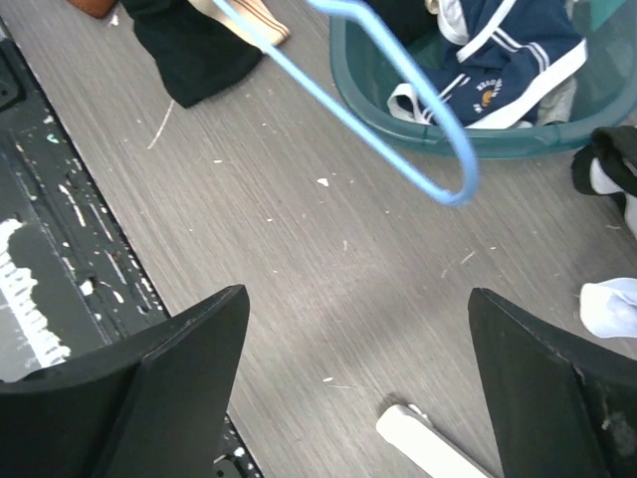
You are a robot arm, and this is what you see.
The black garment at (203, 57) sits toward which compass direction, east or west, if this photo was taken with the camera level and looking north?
West.
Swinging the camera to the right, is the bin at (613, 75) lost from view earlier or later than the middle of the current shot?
Later.
